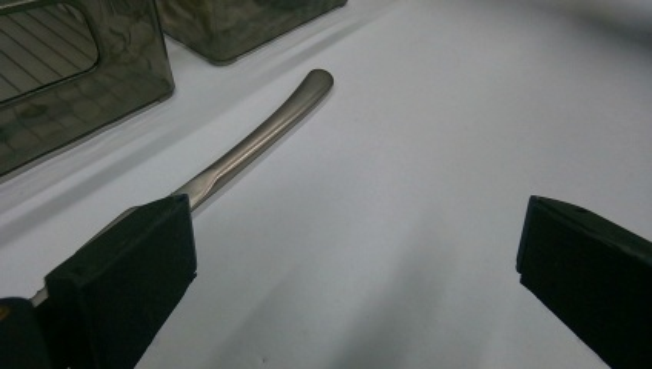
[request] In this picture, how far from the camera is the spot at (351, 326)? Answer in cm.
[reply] 12.4 centimeters
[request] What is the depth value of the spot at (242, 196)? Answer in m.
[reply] 0.155 meters
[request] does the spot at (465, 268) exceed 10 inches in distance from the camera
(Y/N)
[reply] N
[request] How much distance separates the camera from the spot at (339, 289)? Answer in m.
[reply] 0.132 meters
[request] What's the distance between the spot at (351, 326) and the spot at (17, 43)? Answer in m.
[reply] 0.249 meters
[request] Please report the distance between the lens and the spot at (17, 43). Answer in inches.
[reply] 7.8 inches
